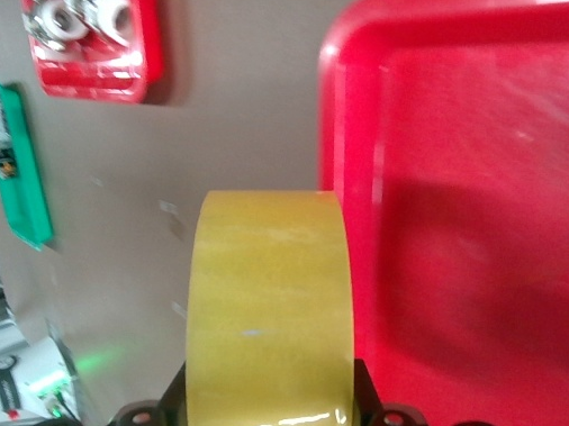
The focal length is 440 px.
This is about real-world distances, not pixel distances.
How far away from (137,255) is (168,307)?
86 millimetres

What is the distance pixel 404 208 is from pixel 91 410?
1.061 metres

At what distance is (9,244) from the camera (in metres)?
1.321

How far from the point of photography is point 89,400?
3.402ft

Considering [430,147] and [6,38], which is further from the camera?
[6,38]

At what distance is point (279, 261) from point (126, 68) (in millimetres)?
413

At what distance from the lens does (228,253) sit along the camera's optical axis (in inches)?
5.66

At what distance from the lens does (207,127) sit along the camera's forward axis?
394mm

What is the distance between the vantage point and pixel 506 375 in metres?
0.228

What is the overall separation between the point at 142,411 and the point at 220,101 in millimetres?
291

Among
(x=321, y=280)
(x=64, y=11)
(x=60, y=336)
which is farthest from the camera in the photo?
(x=60, y=336)

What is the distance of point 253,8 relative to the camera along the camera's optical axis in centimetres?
31.5

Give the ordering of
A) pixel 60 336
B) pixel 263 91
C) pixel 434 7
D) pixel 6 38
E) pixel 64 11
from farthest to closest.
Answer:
pixel 60 336 → pixel 6 38 → pixel 64 11 → pixel 263 91 → pixel 434 7

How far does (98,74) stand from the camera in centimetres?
54.2

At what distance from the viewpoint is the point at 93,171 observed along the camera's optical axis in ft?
2.096

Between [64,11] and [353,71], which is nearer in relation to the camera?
[353,71]

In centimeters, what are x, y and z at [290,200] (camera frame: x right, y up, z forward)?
(0.2, 0.5, 16.6)

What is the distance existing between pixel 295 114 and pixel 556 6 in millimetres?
178

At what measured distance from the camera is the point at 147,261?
1.865ft

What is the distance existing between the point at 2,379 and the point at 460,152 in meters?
1.166

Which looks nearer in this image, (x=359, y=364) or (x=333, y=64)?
(x=359, y=364)

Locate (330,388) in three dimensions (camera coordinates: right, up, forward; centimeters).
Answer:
(1.4, -5.4, 13.1)

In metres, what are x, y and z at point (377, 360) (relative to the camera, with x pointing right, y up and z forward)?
(0.065, -0.103, 0.300)
